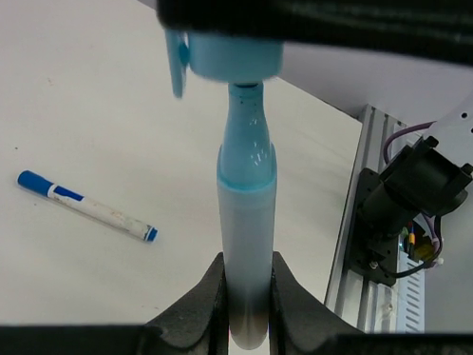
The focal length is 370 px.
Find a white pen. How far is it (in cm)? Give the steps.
Position in the image: (28, 179)
Opposite edges: (19, 175), (155, 237)
Span in the image = √((155 - 19)² + (237 - 175)²) = 149 px
Physical span ≈ 14.6 cm
Distance = focal length · physical span / span in the image = 370 · 14.6 / 149 = 36.3 cm
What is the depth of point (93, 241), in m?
0.36
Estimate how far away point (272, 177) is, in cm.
8.6
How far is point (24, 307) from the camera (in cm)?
30.7
